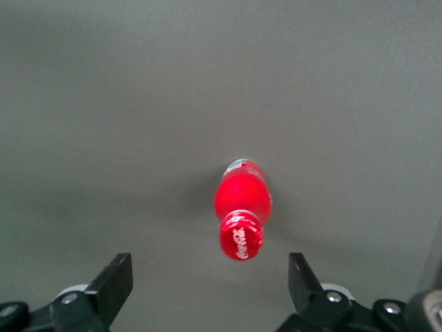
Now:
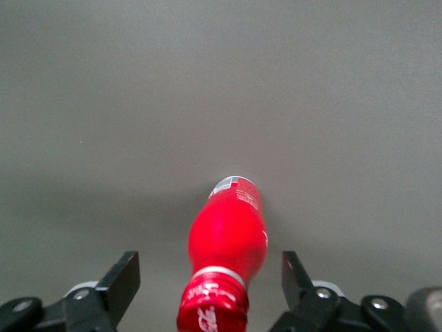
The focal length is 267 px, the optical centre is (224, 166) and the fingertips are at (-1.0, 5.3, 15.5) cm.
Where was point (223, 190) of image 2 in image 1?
[235, 169]
